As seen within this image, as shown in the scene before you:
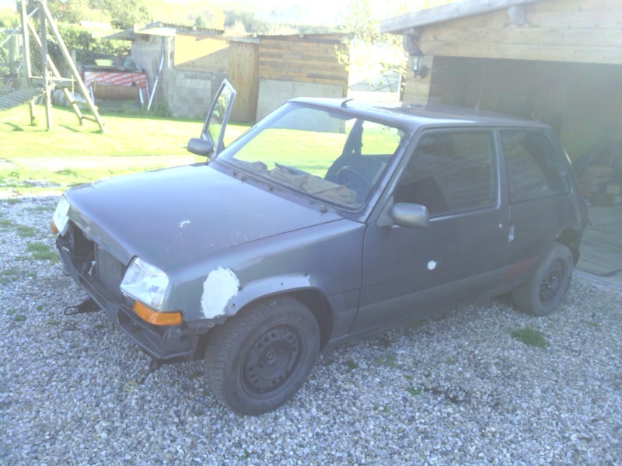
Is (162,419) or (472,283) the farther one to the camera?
(472,283)

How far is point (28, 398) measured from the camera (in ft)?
10.3

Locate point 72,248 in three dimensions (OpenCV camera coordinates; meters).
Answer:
(-1.59, 0.10, 3.67)

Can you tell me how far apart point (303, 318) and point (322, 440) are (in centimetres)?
70

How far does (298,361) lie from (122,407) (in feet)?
3.44

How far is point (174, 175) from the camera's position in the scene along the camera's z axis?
4020 mm

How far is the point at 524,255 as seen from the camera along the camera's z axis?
181 inches

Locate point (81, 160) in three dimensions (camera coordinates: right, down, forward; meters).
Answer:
(-3.84, -1.21, 9.15)

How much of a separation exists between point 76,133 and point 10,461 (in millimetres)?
9870

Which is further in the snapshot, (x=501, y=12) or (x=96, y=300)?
(x=501, y=12)

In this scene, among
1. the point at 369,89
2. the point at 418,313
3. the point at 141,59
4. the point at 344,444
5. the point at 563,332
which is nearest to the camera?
the point at 344,444

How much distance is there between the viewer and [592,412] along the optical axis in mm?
3693

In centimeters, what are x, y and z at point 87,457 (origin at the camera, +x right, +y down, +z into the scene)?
(-112, 113, 275)

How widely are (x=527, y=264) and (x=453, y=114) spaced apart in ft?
4.76

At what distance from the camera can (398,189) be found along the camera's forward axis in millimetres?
3543

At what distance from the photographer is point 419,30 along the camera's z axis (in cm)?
762

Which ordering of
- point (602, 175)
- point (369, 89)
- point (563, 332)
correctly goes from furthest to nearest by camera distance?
point (369, 89) → point (602, 175) → point (563, 332)

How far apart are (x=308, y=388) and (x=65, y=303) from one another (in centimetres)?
206

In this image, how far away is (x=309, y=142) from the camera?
4172mm

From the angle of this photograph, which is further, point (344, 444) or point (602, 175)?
point (602, 175)

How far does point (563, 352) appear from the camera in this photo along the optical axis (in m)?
4.50

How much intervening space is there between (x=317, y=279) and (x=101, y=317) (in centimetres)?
189

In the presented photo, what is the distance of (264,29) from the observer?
65.8m
